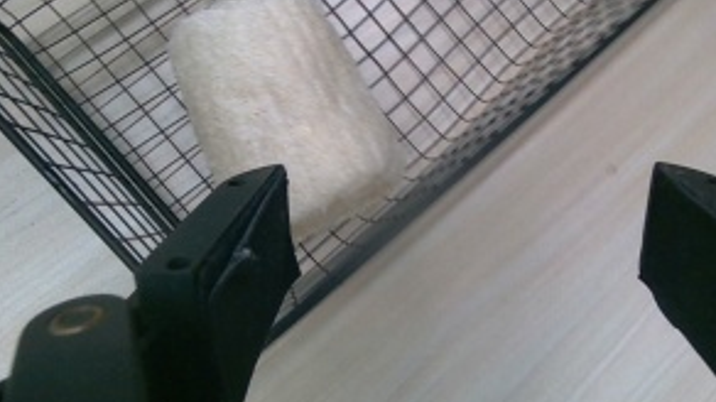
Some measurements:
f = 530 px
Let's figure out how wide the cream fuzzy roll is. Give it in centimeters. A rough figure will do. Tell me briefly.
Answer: Looks like 6 centimeters.
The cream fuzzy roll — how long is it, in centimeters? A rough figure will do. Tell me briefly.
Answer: Somewhere around 8 centimeters.
